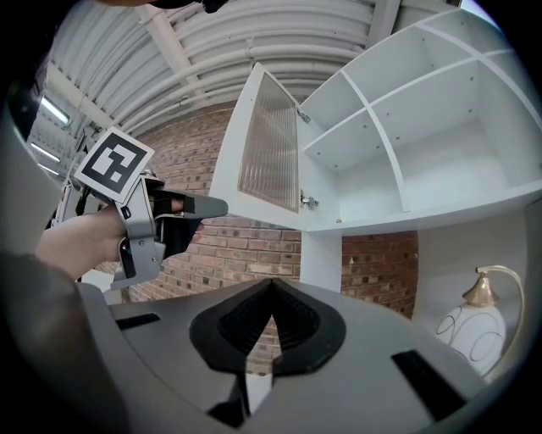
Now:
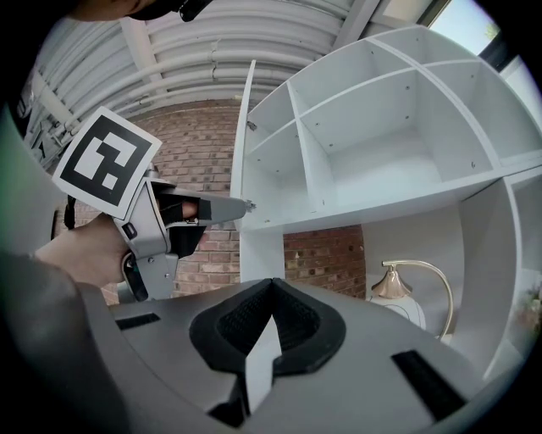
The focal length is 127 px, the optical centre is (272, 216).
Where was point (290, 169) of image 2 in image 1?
[350, 165]
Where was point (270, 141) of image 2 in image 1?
[335, 132]
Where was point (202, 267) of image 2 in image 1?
[250, 266]
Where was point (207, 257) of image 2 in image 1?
[255, 256]
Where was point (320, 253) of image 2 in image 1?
[375, 259]
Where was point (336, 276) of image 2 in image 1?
[389, 286]
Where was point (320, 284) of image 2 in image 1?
[371, 293]
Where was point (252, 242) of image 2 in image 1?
[314, 243]
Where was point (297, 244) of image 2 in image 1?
[352, 248]
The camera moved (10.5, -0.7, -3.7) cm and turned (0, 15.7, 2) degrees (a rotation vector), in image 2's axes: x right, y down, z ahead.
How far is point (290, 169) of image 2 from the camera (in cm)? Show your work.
In image 1: (350, 165)
Lens distortion: too large to triangulate
Estimated depth ≈ 63.6 cm
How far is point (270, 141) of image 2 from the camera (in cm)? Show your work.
In image 1: (335, 132)
Lens distortion: too large to triangulate
Estimated depth ≈ 44.2 cm
